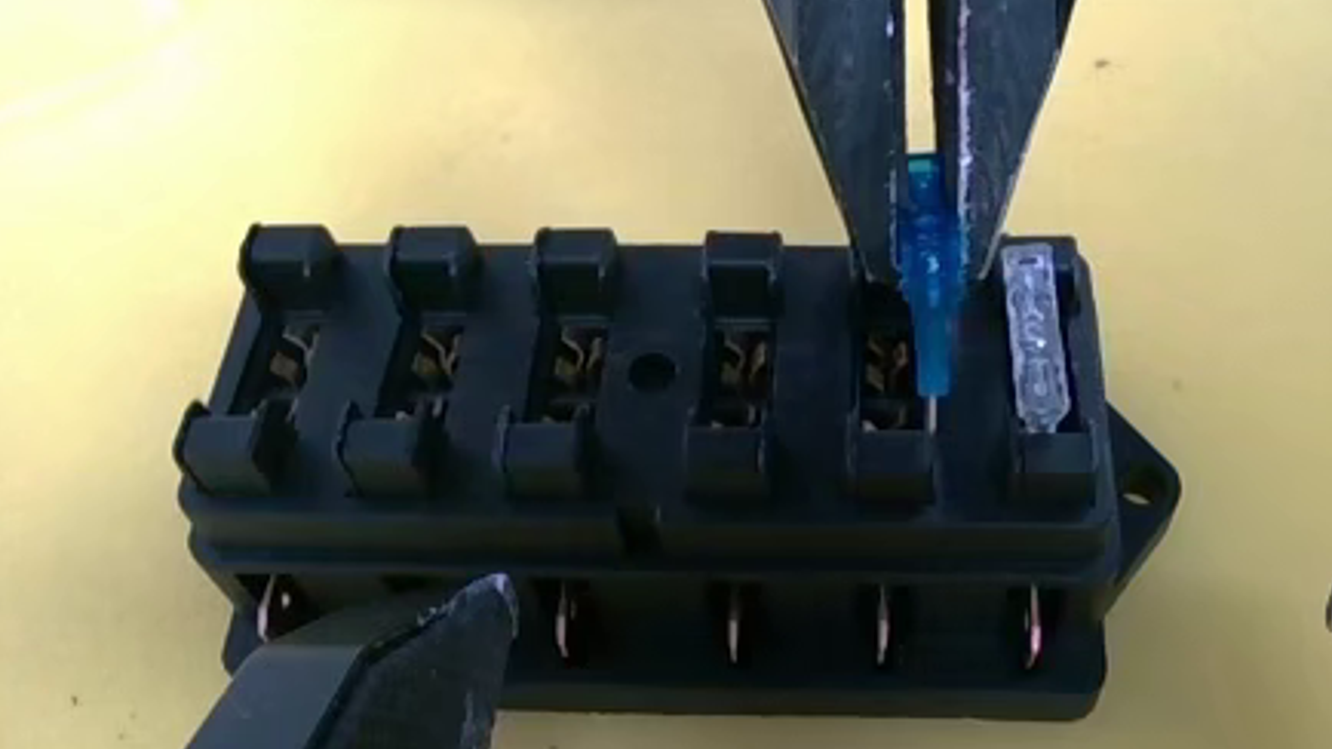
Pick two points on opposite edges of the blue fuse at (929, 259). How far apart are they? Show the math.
Real size: about 2.2 cm
Endpoints: (921, 154), (941, 398)
Size in pixels = sqrt((941 - 921)^2 + (398 - 154)^2) = 245 px
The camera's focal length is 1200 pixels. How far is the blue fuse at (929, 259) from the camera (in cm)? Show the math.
Distance from the camera = focal length * real size / size in pixels = 1200 * 2.2 / 245 = 10.8 cm
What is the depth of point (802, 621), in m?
0.121
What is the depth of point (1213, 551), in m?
0.131
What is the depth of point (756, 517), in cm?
10.7
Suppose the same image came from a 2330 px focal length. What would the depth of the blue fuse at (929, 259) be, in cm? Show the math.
Distance from the camera = focal length * real size / size in pixels = 2330 * 2.2 / 245 = 20.9 cm
